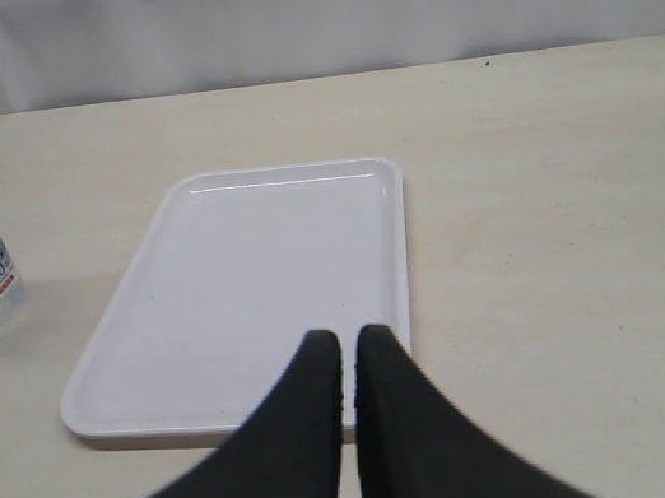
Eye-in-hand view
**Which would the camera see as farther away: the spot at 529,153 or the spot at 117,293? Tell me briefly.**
Probably the spot at 529,153.

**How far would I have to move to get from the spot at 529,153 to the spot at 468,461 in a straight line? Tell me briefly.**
roughly 19.1 inches

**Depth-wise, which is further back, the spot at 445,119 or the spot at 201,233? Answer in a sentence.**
It would be the spot at 445,119.

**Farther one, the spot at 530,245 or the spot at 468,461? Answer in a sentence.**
I'd go with the spot at 530,245.

